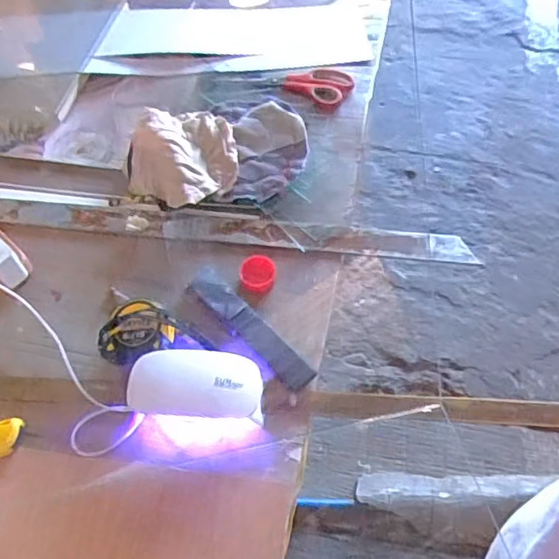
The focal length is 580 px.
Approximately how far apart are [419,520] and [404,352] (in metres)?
0.414

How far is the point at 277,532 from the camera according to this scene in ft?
1.702

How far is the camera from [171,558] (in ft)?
1.658

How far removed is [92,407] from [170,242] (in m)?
0.214

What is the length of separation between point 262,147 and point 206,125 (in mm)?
83

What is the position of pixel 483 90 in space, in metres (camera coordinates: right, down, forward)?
(0.697, -0.647, 1.985)

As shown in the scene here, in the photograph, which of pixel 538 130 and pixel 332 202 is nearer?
pixel 332 202

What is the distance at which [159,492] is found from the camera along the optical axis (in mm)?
545

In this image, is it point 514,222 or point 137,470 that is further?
point 514,222

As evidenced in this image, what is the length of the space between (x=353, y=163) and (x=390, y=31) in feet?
5.332

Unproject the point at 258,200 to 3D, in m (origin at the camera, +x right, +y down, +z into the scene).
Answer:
(-0.026, -0.099, 0.721)

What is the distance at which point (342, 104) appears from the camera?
0.832 metres

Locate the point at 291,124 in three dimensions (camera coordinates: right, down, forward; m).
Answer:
(0.015, -0.201, 0.754)

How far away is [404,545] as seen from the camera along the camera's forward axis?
3.947 ft

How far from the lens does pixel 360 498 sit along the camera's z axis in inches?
48.08

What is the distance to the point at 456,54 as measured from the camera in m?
2.098

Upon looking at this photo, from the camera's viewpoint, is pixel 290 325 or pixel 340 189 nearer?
pixel 290 325

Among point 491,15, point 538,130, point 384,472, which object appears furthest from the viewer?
point 491,15

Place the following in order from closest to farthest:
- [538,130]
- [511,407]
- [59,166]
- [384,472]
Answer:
[511,407], [59,166], [384,472], [538,130]

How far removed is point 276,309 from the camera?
0.645 m

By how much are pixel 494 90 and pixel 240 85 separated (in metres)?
1.427

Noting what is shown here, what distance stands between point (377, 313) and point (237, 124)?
88.5 cm

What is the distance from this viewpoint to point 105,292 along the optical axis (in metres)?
0.666
